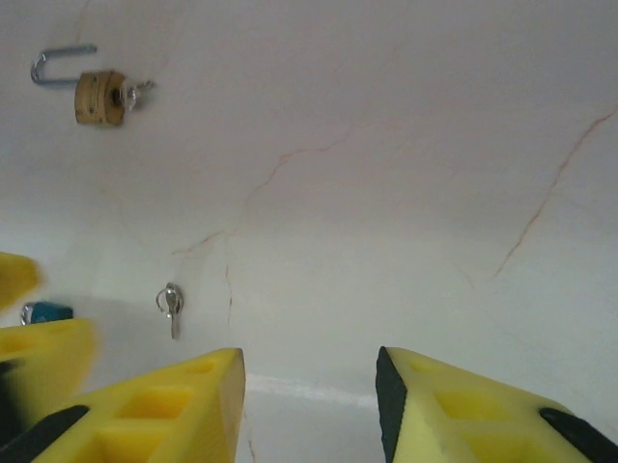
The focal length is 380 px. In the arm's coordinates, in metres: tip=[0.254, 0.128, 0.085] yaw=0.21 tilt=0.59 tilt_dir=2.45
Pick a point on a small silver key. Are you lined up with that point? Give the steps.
Small silver key: at (175, 301)
Where the gripper would land: (377, 308)
Error right in the image ≈ -0.110 m
Error up in the image ≈ -0.006 m
Image right, in the arm's axes = (cos(yaw), sin(yaw)) = (cos(0.21), sin(0.21)) = (0.978, 0.208)
Image up, in the arm's axes = (-sin(yaw), cos(yaw)) = (-0.208, 0.978)
Move = error right * image right + error up * image up = -0.110 * (0.978, 0.208) + (-0.006) * (-0.208, 0.978) = (-0.106, -0.029) m
New position = tip + move = (0.254, 0.128) + (-0.106, -0.029) = (0.148, 0.099) m
Length of the move = sqrt((-0.106)^2 + (-0.029)^2) = 0.110 m
Lined up (within 0.02 m)? 0.110 >= 0.02, so no
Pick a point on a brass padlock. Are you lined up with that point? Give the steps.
Brass padlock: at (106, 94)
Where the gripper would land: (377, 308)
Error right in the image ≈ -0.147 m
Error up in the image ≈ 0.106 m
Image right, in the arm's axes = (cos(yaw), sin(yaw)) = (cos(0.21), sin(0.21)) = (0.978, 0.208)
Image up, in the arm's axes = (-sin(yaw), cos(yaw)) = (-0.208, 0.978)
Move = error right * image right + error up * image up = -0.147 * (0.978, 0.208) + 0.106 * (-0.208, 0.978) = (-0.166, 0.073) m
New position = tip + move = (0.254, 0.128) + (-0.166, 0.073) = (0.088, 0.201) m
Length of the move = sqrt((-0.166)^2 + 0.073^2) = 0.181 m
Lined up (within 0.02 m)? 0.181 >= 0.02, so no
